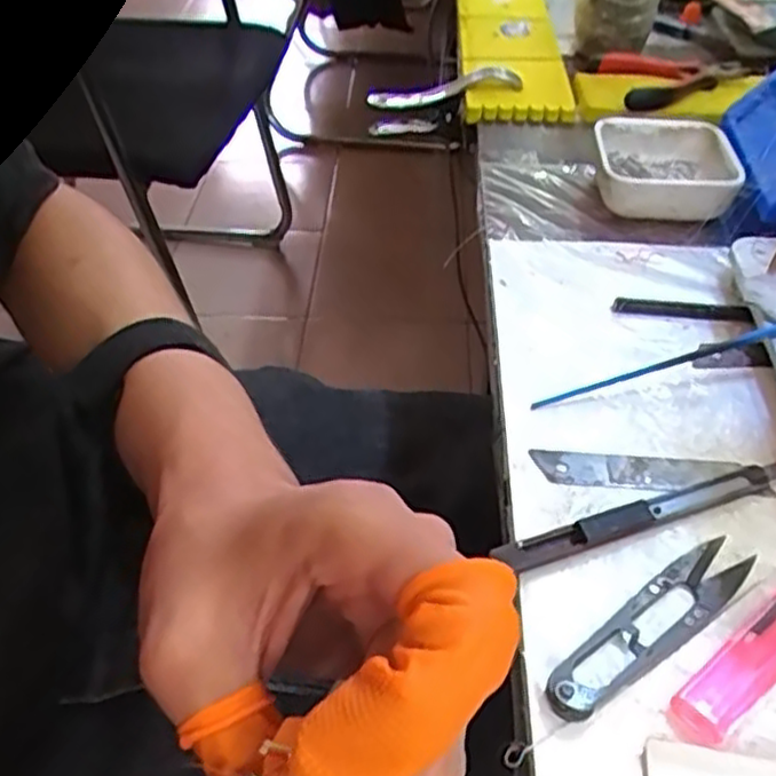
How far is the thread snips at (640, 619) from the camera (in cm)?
28.2
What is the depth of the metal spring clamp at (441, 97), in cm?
63.9
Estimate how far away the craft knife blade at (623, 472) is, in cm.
33.6
